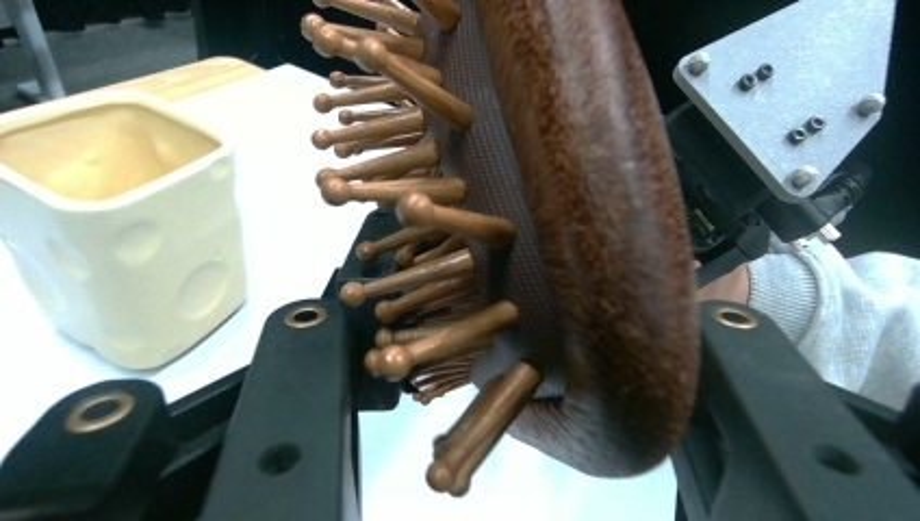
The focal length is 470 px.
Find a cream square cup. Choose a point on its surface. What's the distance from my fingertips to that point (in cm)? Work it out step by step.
Where the fingertips would meet: at (502, 269), depth ≈ 11.2 cm
Cream square cup: at (122, 235), depth ≈ 18.5 cm
Ahead = object depth − fingertip depth = 18.5 − 11.2 = 7.3 cm
Right of the fingertips ≈ -14.3 cm
Down from the fingertips ≈ -1.2 cm
Straight-line distance = √(ahead² + right² + down²) = √(7.3² + (-14.3)² + (-1.2)²) = 16.1 cm
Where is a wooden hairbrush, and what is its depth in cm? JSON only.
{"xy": [539, 302], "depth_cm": 6.9}
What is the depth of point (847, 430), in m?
0.056
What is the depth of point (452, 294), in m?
0.083
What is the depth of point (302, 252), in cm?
33.5
